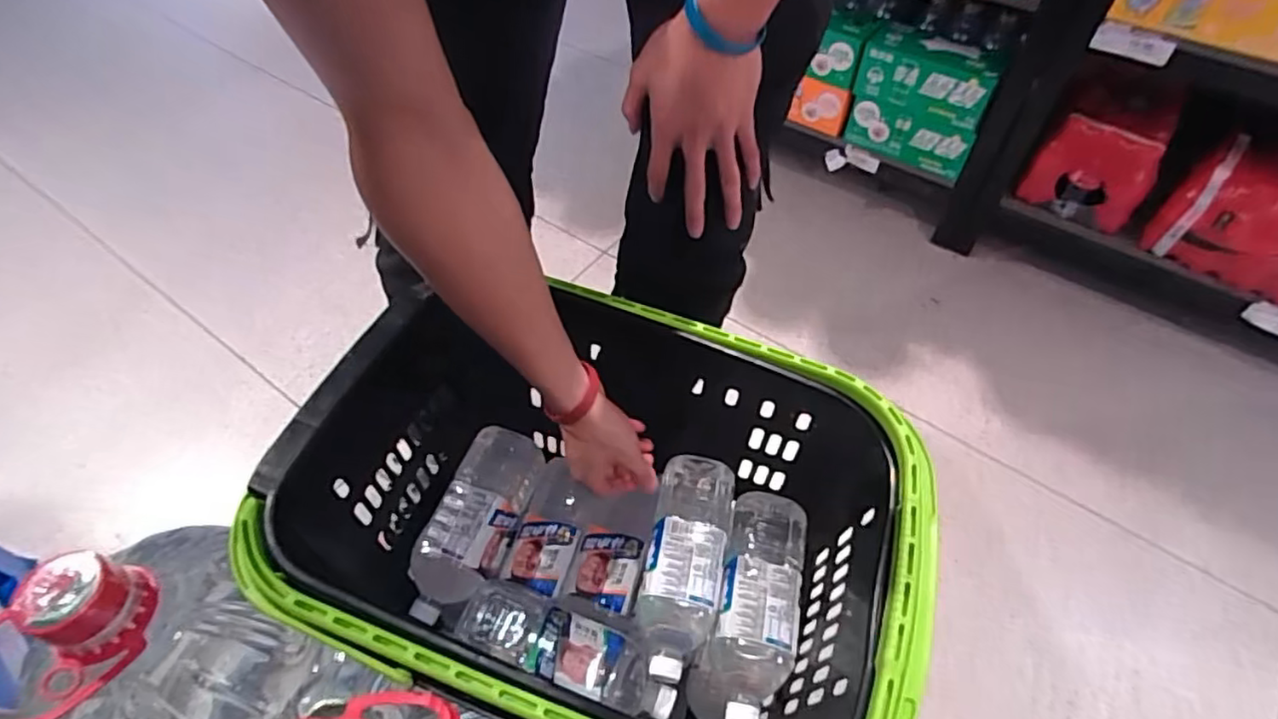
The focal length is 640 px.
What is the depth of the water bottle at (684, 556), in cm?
68.4
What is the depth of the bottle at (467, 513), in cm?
74.9
